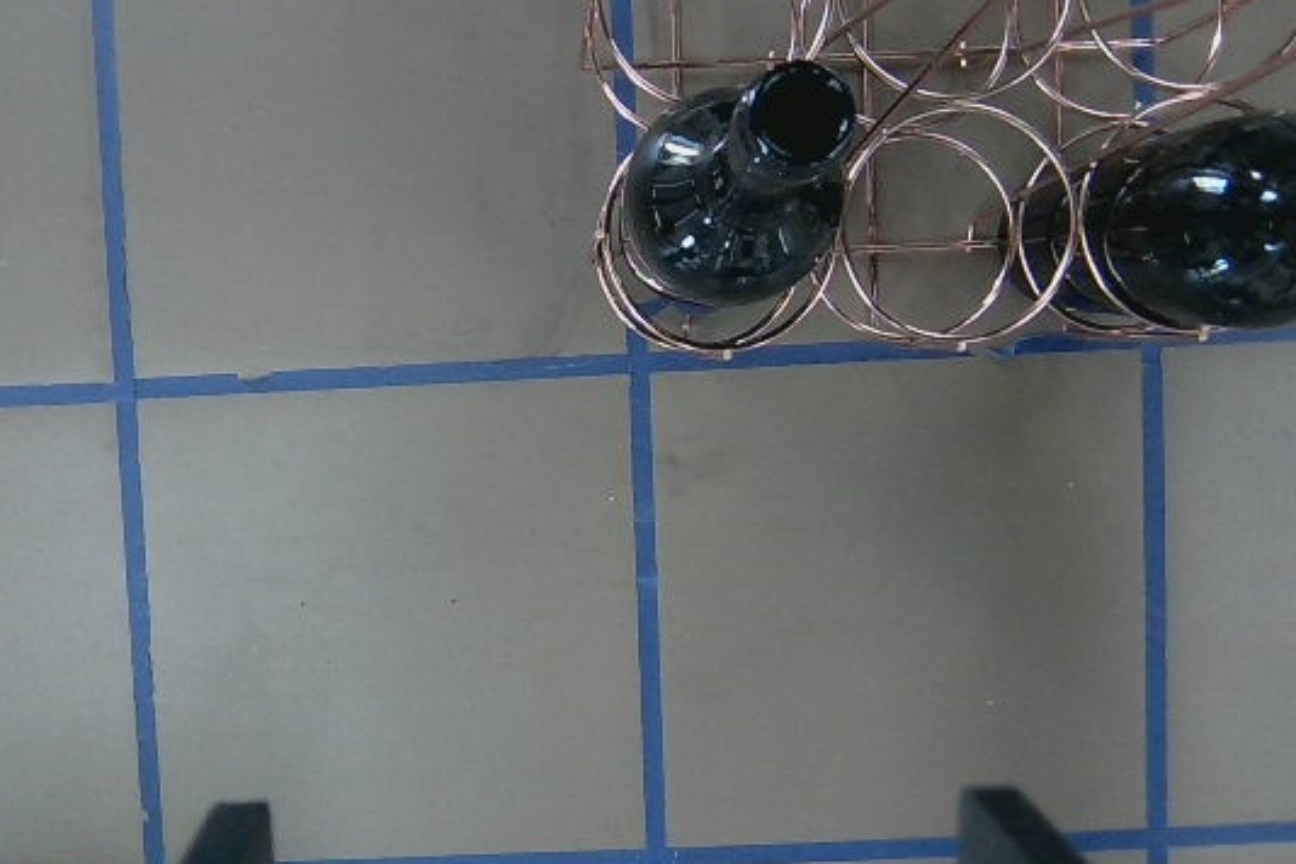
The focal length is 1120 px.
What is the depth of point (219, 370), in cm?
53.2
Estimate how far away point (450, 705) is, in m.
0.538
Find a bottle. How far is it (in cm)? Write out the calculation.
Pixel: (758, 241)
Edge pixels: (629, 164), (843, 197)
Span in the image = sqrt((843 - 629)^2 + (197 - 164)^2) = 217 px
Physical span ≈ 6.9 cm
Distance from the camera = focal length * physical span / span in the image = 1120 * 6.9 / 217 = 35.6 cm
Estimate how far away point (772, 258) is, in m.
0.351
